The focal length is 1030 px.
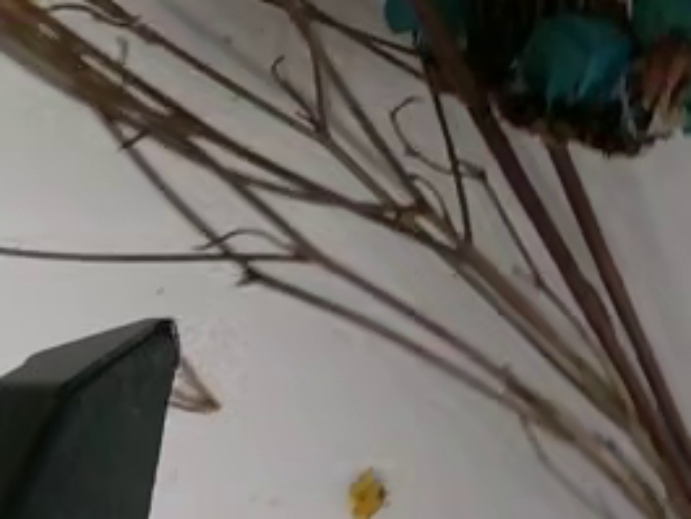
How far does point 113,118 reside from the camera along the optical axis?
0.516 feet

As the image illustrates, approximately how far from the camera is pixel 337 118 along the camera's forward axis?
15.5 centimetres

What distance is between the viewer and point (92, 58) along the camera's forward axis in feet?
0.507

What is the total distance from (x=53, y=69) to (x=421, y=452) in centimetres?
8.5

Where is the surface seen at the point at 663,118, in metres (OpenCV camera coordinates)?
(0.039, -0.017, 0.123)

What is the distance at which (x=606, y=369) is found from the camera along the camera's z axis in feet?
0.545

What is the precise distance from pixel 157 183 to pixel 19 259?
0.026 metres

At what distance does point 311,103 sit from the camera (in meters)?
0.154

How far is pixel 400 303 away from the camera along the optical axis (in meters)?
0.165

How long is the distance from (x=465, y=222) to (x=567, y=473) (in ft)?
0.161

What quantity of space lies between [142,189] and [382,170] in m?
0.037

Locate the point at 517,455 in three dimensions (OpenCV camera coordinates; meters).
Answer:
(0.029, 0.034, 0.174)

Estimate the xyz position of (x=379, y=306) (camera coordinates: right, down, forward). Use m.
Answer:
(0.006, 0.008, 0.166)

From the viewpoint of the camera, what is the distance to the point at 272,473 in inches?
7.02

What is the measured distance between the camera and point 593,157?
0.506 feet

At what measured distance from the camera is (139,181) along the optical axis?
0.526 feet

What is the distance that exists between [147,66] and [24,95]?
1.9cm
